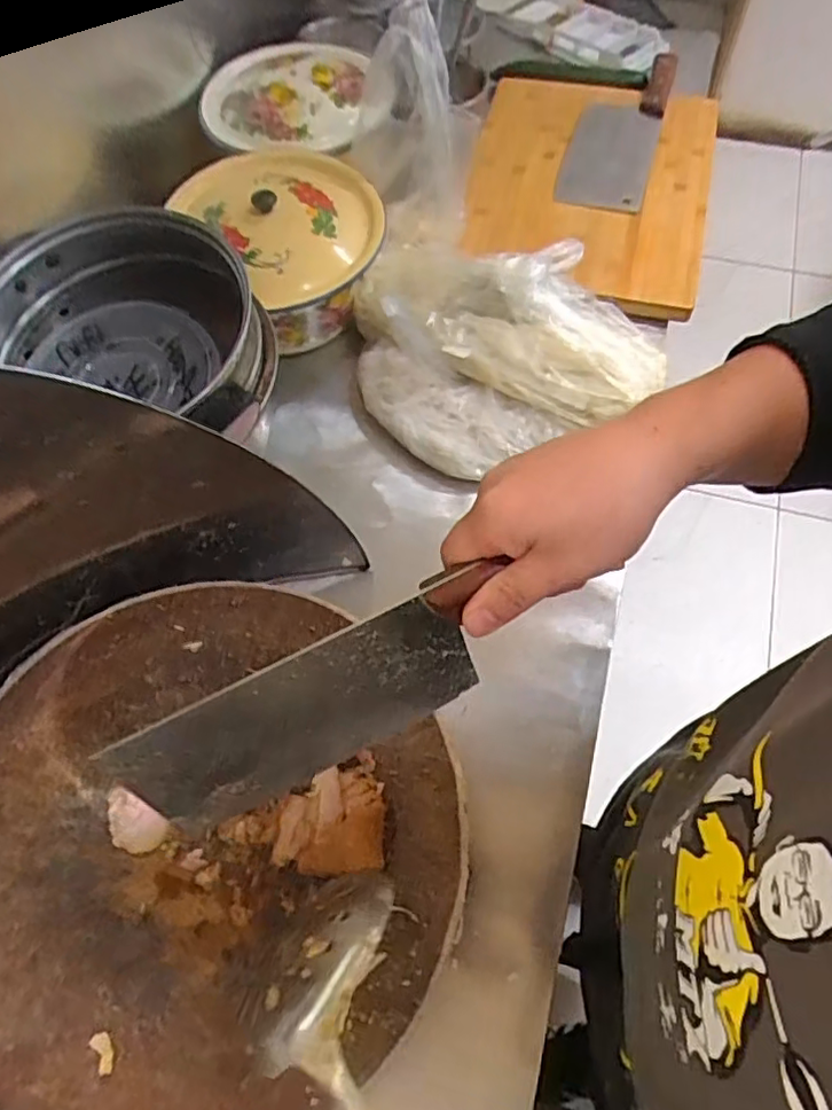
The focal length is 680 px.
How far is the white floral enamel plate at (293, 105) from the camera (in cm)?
77.7
